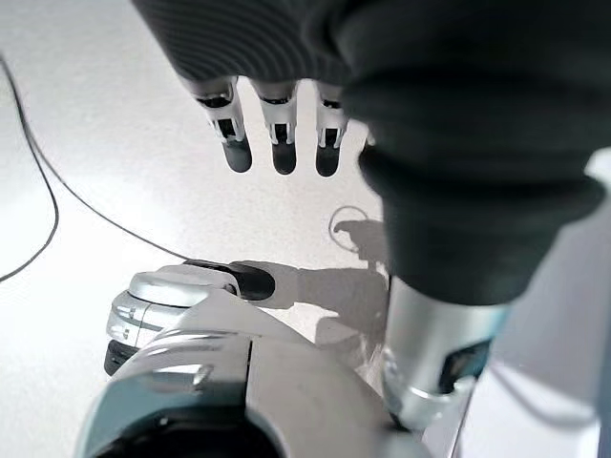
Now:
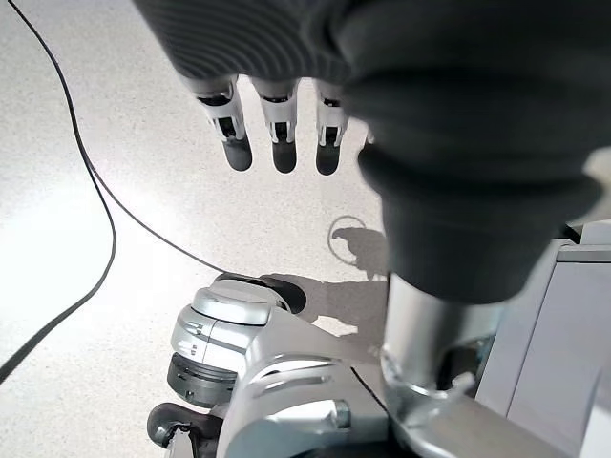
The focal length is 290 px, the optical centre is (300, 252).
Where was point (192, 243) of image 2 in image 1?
[153, 232]
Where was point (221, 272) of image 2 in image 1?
[184, 259]
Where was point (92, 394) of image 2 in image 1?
[58, 388]
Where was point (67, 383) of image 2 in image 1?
[31, 378]
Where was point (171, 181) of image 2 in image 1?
[127, 169]
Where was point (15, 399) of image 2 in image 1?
out of view
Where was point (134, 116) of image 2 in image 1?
[84, 104]
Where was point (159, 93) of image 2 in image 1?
[110, 79]
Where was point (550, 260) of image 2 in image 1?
hidden
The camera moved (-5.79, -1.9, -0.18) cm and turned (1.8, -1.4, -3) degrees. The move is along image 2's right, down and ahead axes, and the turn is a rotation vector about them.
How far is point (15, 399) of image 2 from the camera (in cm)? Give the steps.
Match in image 1: out of view, so can't triangulate
Depth ≈ 52.1 cm
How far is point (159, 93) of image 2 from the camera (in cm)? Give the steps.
Match in image 1: (110, 79)
Lens distortion: small
Corrected for the turn = (110, 79) rotated by (-1.8, 1.4, 3) degrees = (132, 84)
Disparity in x = 132 - 159 = -27 px
Pixels from centre = 132 - 300 = -168 px
Depth = (focal length × move right - pixels from centre × move ahead) / disparity = (290 × (-5.79) - (-168) × (-0.18)) / (-27) = (-1679.1 - 30.24) / (-27) = -1709.34 / (-27) = 63.3 cm
